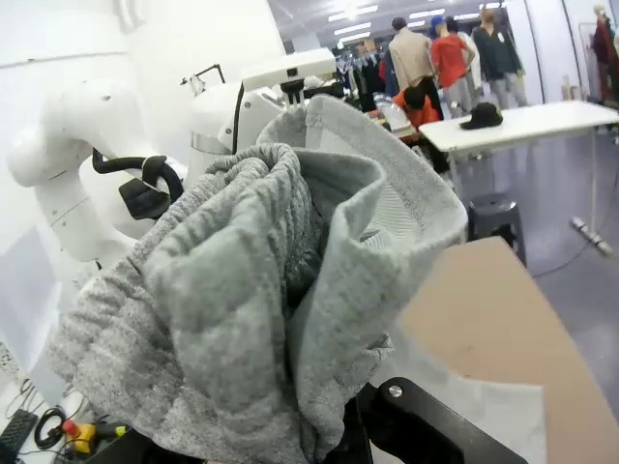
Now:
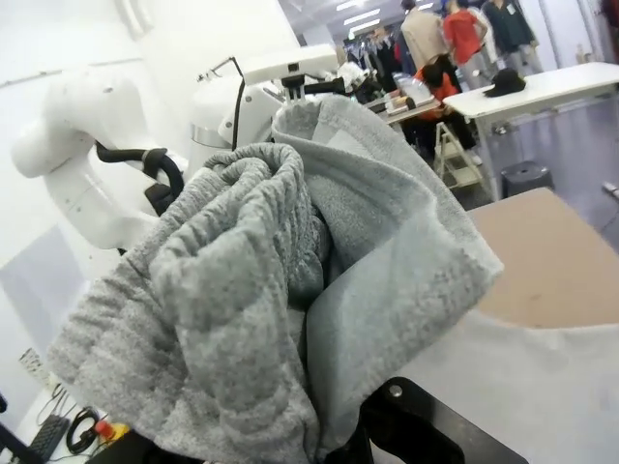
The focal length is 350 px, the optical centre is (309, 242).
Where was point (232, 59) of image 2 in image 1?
[217, 66]
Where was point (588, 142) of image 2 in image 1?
[563, 175]
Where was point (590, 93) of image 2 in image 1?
[568, 133]
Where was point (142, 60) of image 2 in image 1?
[130, 55]
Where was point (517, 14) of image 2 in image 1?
[507, 43]
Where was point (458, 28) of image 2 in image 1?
[446, 52]
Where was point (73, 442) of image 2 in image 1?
[41, 438]
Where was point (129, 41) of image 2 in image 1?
[119, 34]
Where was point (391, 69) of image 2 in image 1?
[373, 87]
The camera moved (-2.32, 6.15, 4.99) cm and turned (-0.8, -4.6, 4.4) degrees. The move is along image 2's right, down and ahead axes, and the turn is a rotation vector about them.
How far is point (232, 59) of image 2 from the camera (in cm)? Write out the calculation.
Match in image 1: (217, 66)
Lens distortion: too large to triangulate
Estimated depth ≈ 214.5 cm
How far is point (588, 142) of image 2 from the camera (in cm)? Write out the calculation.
Match in image 1: (563, 175)
Lens distortion: too large to triangulate
Estimated depth ≈ 234.1 cm
